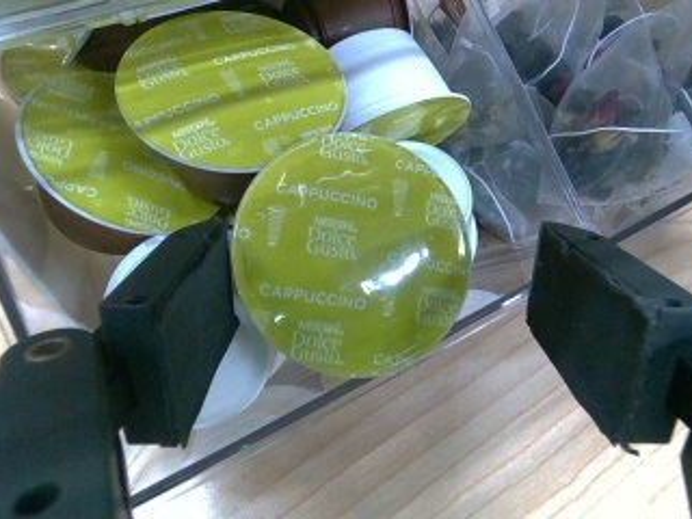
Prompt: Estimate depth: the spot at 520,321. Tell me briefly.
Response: The depth is 7.6 inches.

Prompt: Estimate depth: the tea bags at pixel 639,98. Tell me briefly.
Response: The depth is 5.6 inches.

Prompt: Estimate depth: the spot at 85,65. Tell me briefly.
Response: The depth is 5.2 inches.

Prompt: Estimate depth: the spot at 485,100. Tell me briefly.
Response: The depth is 5.9 inches.

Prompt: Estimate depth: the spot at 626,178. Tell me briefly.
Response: The depth is 5.9 inches.

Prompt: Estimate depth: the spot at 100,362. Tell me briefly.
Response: The depth is 2.5 inches.

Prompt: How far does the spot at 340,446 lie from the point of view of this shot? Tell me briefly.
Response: Roughly 6.5 inches.

